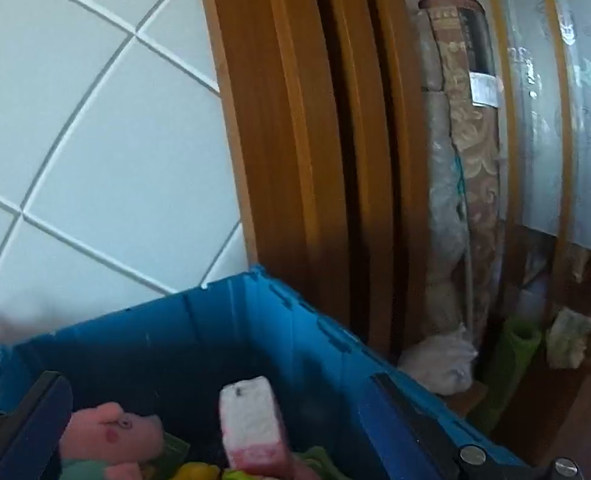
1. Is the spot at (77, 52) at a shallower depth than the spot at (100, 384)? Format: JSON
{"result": false}
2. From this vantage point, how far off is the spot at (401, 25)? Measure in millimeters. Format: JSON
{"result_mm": 767}
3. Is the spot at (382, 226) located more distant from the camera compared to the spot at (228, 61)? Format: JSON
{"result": true}
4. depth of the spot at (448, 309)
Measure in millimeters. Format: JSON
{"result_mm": 1051}
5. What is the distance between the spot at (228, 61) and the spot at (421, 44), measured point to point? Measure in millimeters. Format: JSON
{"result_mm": 567}
